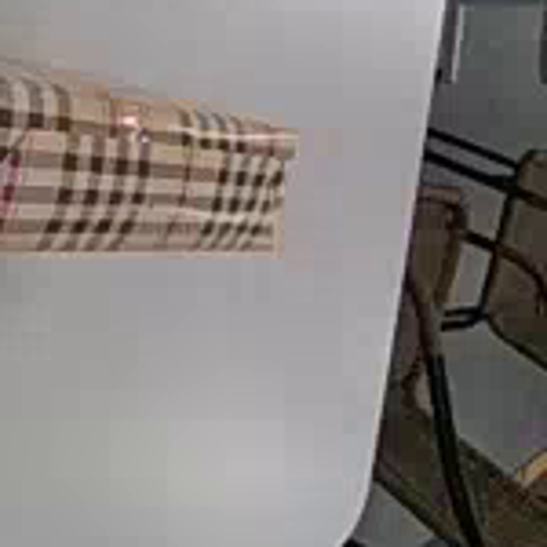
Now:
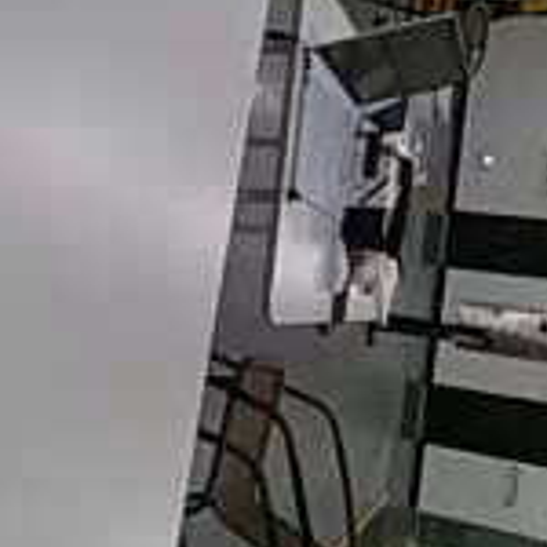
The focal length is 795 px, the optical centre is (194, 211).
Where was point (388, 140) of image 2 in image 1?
out of view
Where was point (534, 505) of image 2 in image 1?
out of view
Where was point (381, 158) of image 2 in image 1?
out of view
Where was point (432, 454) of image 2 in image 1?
out of view
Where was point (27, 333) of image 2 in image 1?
out of view
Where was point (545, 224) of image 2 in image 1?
out of view
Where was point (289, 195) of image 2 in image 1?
out of view
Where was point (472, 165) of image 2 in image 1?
out of view
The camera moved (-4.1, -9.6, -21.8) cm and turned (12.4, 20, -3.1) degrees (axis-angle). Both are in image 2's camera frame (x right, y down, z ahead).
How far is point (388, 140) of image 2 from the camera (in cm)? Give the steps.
Same point in image 1: out of view, so can't triangulate
Depth ≈ 164.0 cm
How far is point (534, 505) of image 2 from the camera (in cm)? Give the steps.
Same point in image 1: out of view, so can't triangulate
Depth ≈ 848.4 cm
